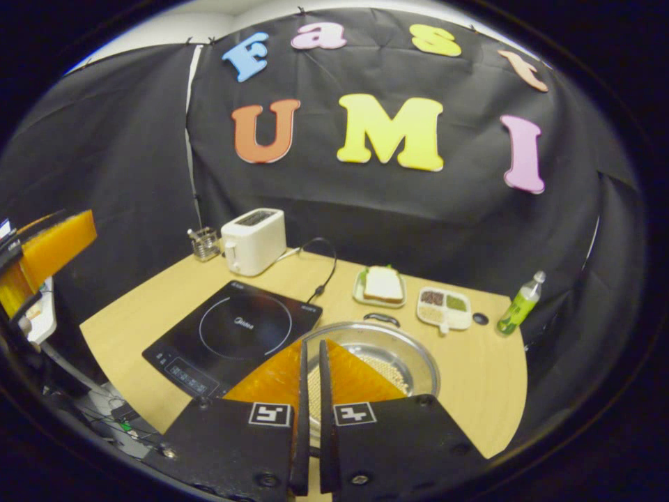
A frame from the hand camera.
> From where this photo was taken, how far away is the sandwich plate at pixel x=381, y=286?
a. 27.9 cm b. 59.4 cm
b
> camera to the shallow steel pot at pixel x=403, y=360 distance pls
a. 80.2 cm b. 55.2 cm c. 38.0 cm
c
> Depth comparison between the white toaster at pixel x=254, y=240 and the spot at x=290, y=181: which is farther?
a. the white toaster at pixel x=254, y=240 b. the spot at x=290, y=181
b
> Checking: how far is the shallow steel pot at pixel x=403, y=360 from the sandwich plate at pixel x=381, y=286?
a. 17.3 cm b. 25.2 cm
b
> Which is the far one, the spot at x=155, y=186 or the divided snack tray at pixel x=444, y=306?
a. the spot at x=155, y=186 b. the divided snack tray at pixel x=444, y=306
a
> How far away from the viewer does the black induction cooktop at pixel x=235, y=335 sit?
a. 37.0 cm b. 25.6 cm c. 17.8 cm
a
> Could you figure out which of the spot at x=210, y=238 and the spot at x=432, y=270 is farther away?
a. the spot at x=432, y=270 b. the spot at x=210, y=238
a
